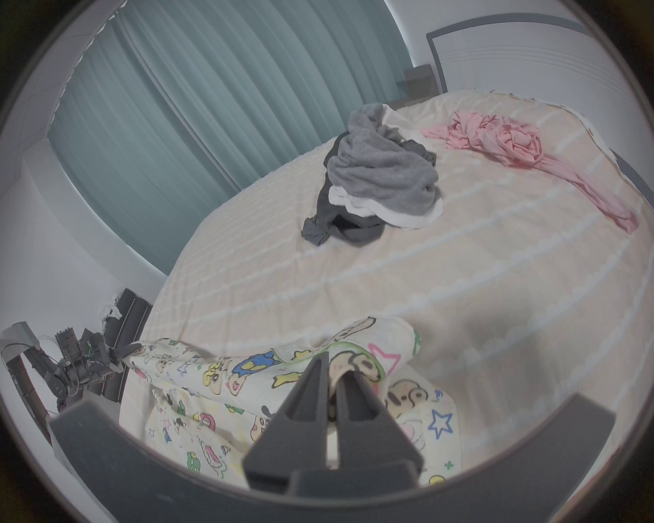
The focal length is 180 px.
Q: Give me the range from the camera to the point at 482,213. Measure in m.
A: 0.208 meters.
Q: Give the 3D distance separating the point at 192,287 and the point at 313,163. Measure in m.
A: 0.691 meters.
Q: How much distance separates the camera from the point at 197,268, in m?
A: 0.591 meters.
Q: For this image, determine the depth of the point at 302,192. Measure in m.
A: 0.541 meters.
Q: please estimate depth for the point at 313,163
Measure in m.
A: 0.722 meters.
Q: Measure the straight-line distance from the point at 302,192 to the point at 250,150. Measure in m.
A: 1.000 meters.
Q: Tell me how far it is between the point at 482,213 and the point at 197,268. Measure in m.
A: 0.842 meters.
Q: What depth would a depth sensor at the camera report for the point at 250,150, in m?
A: 1.140 meters.
